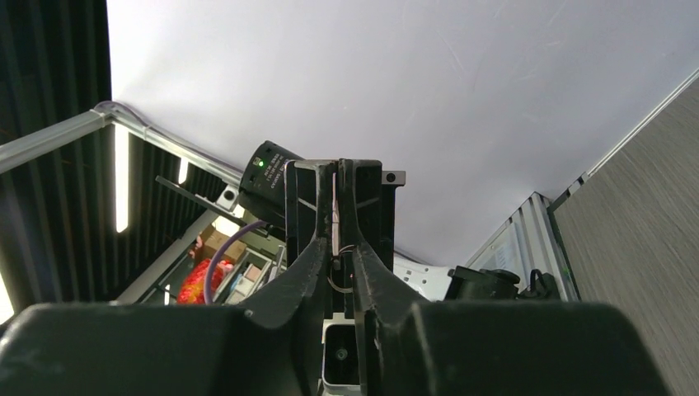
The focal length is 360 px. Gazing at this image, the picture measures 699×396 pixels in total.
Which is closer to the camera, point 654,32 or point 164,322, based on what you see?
point 164,322

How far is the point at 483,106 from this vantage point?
0.63 metres

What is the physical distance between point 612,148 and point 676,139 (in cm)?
16.5

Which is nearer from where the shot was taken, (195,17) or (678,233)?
(678,233)

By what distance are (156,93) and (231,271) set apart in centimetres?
368.5

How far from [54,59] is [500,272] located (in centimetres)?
321.6

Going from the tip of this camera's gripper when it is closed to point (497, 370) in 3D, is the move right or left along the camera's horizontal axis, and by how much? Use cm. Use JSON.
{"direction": "right", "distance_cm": 1.6}

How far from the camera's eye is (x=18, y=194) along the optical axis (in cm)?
265.2

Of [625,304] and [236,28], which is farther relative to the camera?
[236,28]

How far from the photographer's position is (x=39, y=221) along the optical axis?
289.5 centimetres

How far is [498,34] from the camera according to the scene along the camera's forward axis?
0.56 meters

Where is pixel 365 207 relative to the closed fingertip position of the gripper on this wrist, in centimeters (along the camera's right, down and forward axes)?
(1.5, -1.5, 6.6)

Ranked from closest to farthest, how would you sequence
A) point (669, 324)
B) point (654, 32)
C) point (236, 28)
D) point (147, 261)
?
point (669, 324)
point (654, 32)
point (236, 28)
point (147, 261)

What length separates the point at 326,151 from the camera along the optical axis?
2.523 ft

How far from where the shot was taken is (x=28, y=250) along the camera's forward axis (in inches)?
114.18

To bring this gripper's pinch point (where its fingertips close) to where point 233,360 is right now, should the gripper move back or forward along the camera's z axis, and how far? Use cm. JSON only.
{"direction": "back", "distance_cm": 10.9}

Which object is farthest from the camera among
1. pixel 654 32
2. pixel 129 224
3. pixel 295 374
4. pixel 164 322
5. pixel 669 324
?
pixel 129 224

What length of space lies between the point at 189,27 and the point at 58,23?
2542mm

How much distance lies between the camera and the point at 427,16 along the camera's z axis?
574mm

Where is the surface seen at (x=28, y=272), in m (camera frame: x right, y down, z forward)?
(-2.672, 0.592, 2.976)

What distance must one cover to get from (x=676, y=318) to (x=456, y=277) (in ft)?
0.69

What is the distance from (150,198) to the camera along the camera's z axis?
384.7 cm

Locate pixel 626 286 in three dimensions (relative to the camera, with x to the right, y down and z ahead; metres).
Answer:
(0.317, 0.095, 0.398)

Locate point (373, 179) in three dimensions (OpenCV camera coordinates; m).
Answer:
(0.017, -0.014, 0.215)

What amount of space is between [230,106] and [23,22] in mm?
2467

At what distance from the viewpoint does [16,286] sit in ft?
9.61

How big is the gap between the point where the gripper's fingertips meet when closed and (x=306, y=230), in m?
0.07
